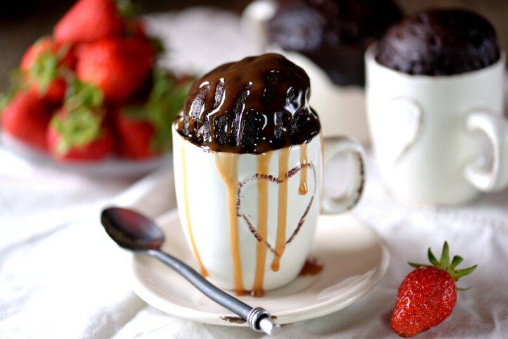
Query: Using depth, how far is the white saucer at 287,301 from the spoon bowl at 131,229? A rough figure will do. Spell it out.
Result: Eleven centimetres.
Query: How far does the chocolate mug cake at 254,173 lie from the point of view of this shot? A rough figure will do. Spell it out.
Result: Fifty centimetres.
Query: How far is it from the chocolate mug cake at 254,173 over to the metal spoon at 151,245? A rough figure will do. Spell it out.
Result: Ten centimetres.
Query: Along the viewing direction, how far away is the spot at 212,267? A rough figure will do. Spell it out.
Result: Fifty-four centimetres.
